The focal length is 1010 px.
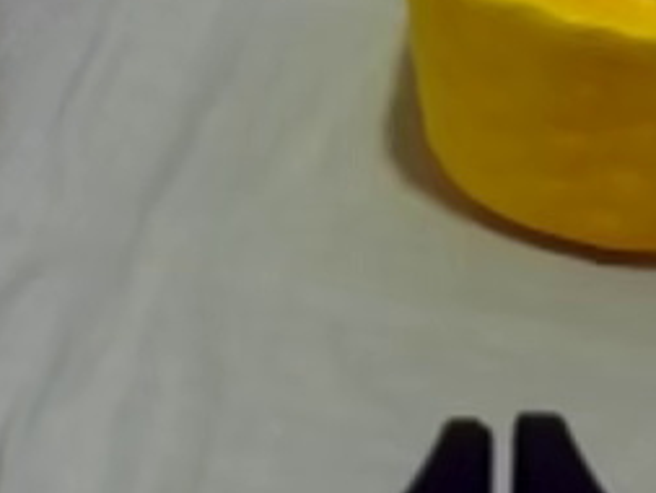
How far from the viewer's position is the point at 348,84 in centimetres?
42.4

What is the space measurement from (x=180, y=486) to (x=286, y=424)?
39 millimetres

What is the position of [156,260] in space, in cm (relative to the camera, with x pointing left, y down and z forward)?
(6.0, 0.5, 35.1)

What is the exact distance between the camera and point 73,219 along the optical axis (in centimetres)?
36.2

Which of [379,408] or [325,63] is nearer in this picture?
[379,408]

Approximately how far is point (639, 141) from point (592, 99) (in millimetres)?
24

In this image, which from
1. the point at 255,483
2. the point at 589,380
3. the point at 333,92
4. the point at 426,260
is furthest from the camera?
the point at 333,92

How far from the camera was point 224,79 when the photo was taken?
0.422 metres

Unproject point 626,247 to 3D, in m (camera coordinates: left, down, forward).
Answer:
(-0.108, 0.000, 0.357)

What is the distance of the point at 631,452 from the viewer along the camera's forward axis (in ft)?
1.001

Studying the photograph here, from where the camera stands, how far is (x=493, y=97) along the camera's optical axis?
323 millimetres

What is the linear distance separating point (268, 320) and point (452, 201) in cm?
9.0

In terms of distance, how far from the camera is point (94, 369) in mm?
318

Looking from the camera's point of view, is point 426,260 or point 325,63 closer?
point 426,260

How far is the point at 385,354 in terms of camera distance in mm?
329

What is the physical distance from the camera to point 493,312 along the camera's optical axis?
34.2 centimetres

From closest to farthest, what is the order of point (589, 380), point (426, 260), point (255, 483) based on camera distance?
point (255, 483)
point (589, 380)
point (426, 260)

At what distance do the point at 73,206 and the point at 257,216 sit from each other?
6.9 centimetres

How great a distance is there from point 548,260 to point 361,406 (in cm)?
9.6

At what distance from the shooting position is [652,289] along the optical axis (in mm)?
354

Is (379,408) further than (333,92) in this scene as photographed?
No

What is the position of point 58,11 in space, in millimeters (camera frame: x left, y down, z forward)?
(128, -107, 449)

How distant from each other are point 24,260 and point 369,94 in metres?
0.160
